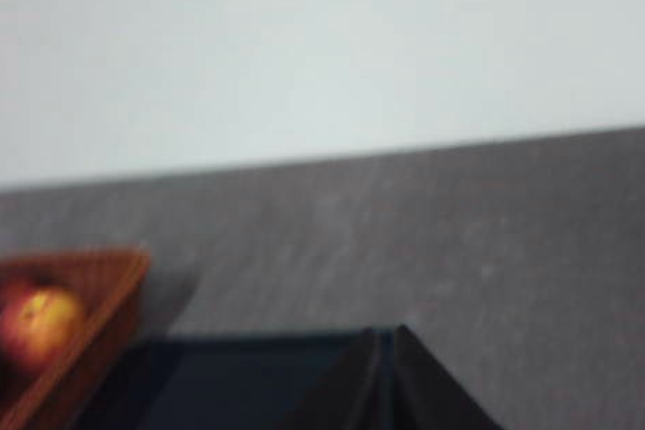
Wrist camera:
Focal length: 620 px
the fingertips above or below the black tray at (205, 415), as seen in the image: above
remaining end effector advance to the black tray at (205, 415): 0.286 m
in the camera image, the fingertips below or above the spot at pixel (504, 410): above
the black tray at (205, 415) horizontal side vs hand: left
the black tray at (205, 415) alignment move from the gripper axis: left: 0.137 m; down: 0.259 m
